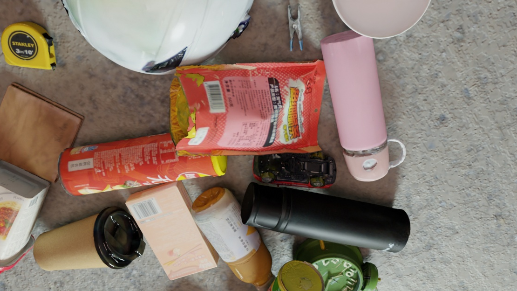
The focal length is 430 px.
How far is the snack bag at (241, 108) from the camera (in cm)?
54.6
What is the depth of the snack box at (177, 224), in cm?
66.8
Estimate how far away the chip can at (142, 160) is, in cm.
59.1
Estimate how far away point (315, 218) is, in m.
0.596
